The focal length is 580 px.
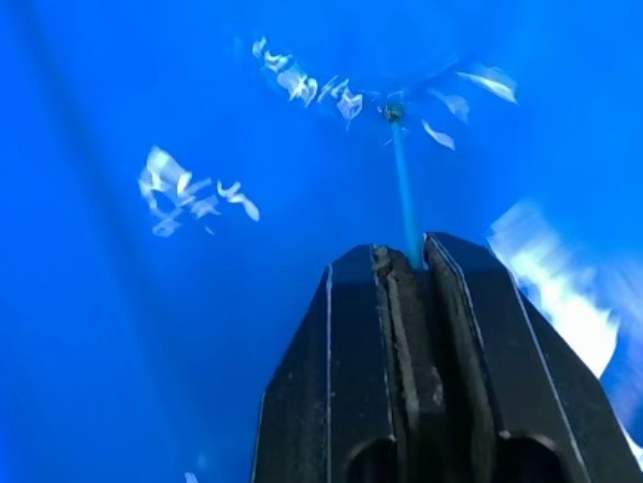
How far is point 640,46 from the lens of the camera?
149 millimetres

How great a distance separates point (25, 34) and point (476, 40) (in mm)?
112

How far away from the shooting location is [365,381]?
0.061 meters

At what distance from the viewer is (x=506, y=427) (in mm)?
55

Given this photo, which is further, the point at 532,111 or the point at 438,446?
the point at 532,111

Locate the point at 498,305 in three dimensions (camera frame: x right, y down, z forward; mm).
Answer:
(21, 7, 67)

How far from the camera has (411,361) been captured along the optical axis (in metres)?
0.066

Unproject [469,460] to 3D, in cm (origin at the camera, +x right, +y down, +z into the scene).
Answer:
(1.6, 2.3, 6.1)

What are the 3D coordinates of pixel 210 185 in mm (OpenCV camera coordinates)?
(-25, -13, 136)

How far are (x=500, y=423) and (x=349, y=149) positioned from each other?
0.308ft

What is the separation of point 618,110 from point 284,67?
0.087 metres

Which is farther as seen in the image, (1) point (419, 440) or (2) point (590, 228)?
(2) point (590, 228)

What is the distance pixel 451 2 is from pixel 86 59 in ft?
0.312

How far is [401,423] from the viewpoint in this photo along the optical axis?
0.061 meters

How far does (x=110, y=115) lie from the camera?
0.141m

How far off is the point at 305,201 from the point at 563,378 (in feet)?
0.273

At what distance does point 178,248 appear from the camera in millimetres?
130

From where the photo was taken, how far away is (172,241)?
0.428 feet

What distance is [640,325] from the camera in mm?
129

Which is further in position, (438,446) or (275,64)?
(275,64)

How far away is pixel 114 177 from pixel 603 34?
0.429 feet
